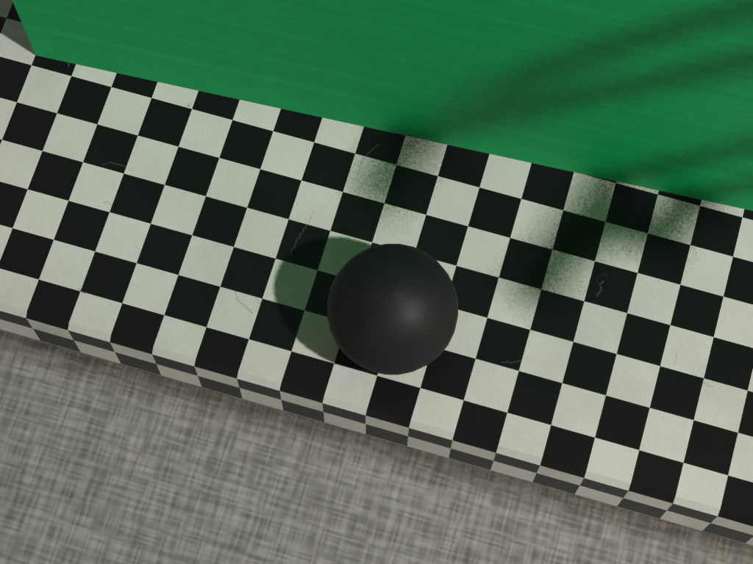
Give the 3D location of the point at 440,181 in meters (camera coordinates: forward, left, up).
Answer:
(0.557, -0.021, 0.033)

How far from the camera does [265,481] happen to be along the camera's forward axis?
1.291 m

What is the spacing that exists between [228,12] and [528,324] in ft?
0.449

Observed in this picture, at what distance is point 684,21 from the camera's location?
44.8 centimetres

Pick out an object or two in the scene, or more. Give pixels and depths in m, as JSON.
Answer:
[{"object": "ball", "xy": [392, 309], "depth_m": 0.501}]

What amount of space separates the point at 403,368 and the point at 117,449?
819 mm

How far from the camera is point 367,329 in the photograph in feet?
1.652

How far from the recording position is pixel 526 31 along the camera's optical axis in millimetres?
474

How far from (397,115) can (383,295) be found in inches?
2.93

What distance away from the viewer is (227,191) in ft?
1.823

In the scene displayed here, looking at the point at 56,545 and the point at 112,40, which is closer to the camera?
the point at 112,40

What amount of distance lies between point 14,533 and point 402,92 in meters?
0.835

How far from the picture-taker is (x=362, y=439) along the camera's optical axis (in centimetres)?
130.1

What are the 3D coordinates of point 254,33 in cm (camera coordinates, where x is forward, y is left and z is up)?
(51.6, 3.7, 7.6)

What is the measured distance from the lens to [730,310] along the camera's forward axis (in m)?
0.543

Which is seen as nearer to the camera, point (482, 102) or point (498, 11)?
point (498, 11)

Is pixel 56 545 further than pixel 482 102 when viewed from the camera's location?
Yes

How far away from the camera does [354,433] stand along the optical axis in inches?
51.29
